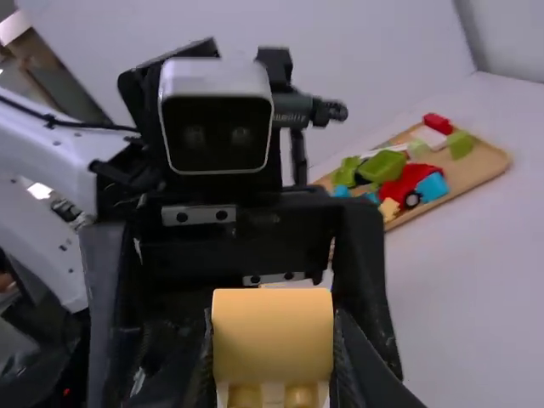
Input: For a two-finger grasp, how wide is the block at (x=433, y=187)?
Output: Around 38 mm
